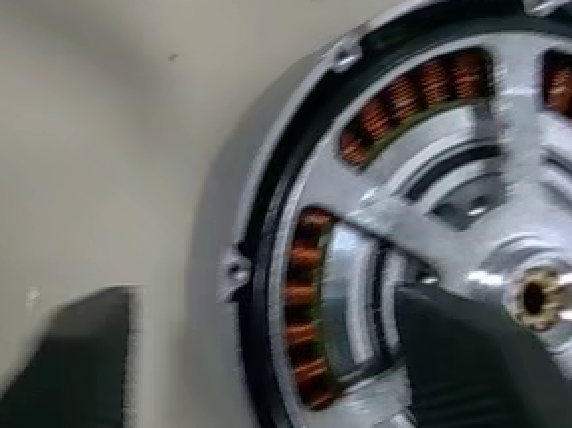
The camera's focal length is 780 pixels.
Camera-to-point (x=50, y=64) range, in metres? Roughly is fine. Just the number.
Answer:
0.13
Estimate depth: point (x=351, y=171). Use metres. Roughly is fine. Just the number.
Answer:
0.13
Camera-to-point (x=234, y=100) range, in metres? Roughly is fine. Just the number.
Answer:
0.14
does point (x=189, y=187) sit closer to the lens than point (x=511, y=361) does
Answer:
Nope.
How far off is point (x=487, y=141) from point (x=234, y=100), in metres? Roughly is fine. Just the number.
Answer:
0.04
What's the depth to point (x=487, y=141), in metres? Roughly is fine. Just the number.
Answer:
0.13
Depth estimate for point (x=365, y=167), please. Use metres. Roughly is fine. Just the number.
Answer:
0.13
